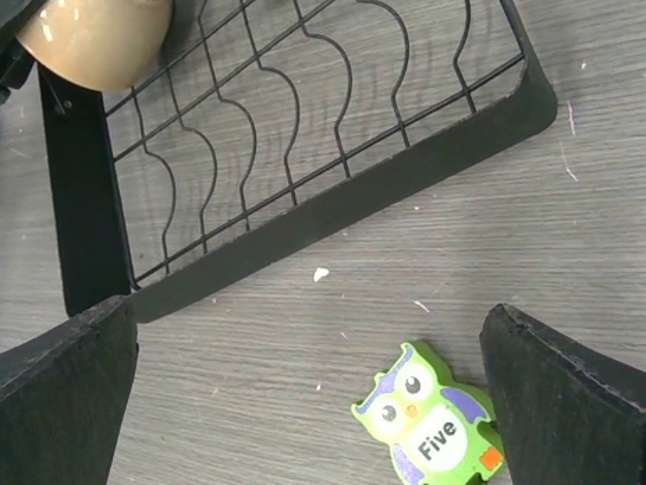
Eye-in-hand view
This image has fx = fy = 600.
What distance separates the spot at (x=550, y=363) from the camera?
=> 0.106 m.
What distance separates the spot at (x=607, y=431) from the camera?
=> 0.086 m.
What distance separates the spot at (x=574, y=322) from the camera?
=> 0.266 m.
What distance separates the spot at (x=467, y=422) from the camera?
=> 0.268 m.
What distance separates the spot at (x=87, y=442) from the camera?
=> 0.117 m.
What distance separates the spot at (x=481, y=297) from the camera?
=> 0.291 m.
